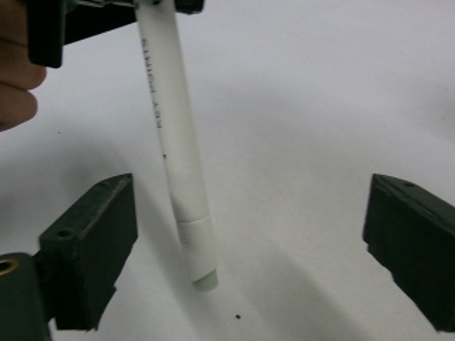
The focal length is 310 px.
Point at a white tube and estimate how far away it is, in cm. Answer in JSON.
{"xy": [157, 22], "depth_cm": 9.5}
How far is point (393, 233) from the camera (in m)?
0.08
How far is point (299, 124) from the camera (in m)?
0.23
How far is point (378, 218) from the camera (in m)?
0.09
